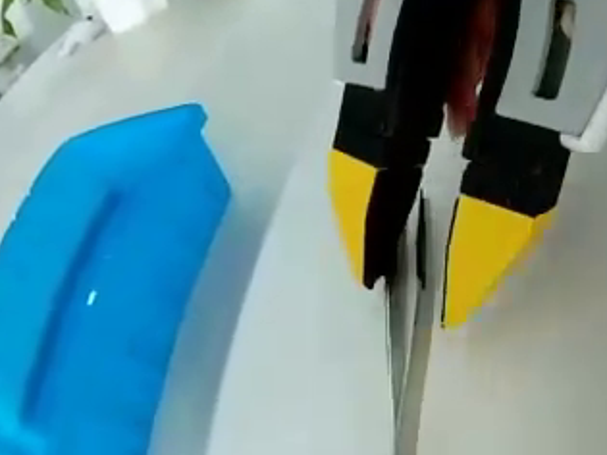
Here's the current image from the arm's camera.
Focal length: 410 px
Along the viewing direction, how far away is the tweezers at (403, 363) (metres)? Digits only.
0.132
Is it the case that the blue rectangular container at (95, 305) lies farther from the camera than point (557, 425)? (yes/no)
Yes
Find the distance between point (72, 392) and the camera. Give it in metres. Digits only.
0.172
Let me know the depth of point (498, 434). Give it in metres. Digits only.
0.106
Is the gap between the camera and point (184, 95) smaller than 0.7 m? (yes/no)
Yes
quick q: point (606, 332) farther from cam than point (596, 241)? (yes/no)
No
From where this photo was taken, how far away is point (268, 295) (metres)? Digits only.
0.168
